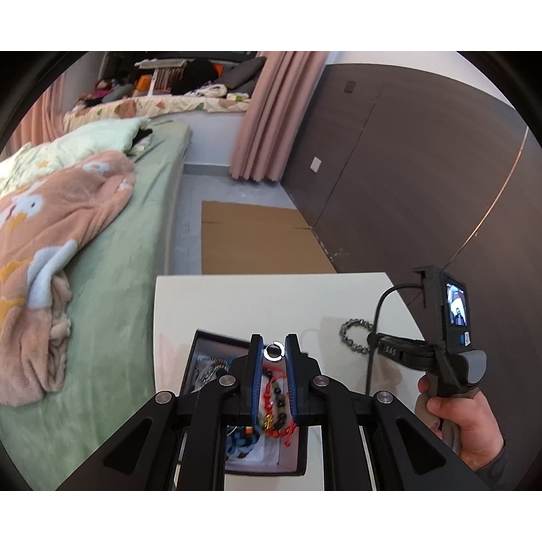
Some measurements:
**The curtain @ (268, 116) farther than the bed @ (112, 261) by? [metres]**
0.814 metres

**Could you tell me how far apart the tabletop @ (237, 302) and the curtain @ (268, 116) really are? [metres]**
1.414 metres

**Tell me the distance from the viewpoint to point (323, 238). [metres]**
1.185 metres

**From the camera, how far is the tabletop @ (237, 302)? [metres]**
0.269 metres

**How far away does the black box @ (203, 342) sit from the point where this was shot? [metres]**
0.176 metres

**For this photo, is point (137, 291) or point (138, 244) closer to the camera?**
Point (137, 291)

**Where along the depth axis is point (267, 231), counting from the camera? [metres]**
1.149 metres

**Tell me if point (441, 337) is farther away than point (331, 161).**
No

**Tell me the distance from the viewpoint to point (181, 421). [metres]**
0.061 metres

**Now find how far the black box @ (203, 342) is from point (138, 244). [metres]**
0.231 metres

